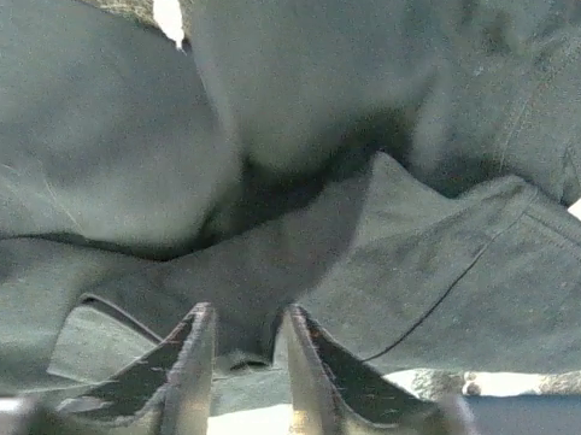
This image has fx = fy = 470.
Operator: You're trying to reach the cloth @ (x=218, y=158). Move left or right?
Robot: left
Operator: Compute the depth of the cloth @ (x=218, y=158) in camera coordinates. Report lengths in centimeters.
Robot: 22.0
